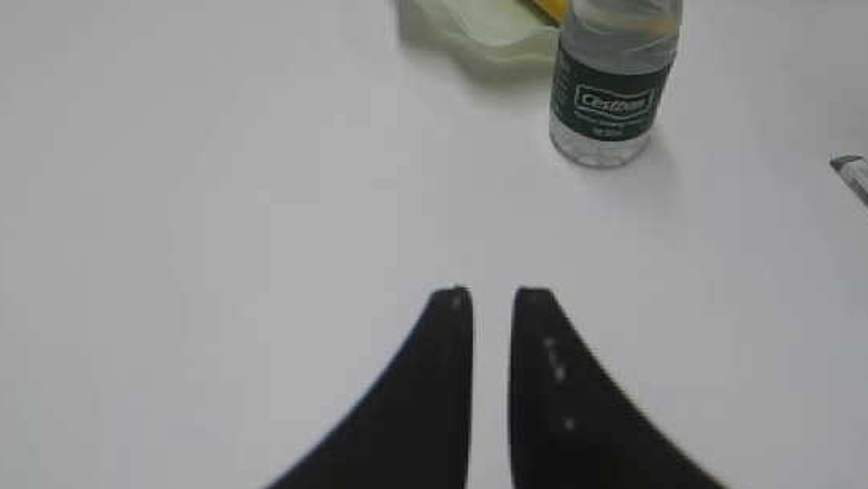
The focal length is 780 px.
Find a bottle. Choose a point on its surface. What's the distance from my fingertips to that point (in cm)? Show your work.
Where the fingertips would meet: pixel (487, 342), depth: about 12.0 cm
Bottle: pixel (622, 13), depth: about 38.8 cm
Ahead = object depth - fingertip depth = 38.8 - 12.0 = 26.8 cm
Right of the fingertips: about 7.2 cm
Down from the fingertips: about -9.3 cm
Total distance = sqrt(ahead^2 + right^2 + down^2) = sqrt(26.8^2 + 7.2^2 + (-9.3)^2) = 29.3 cm
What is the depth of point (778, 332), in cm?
39.6
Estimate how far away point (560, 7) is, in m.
0.523
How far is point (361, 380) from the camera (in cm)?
36.9
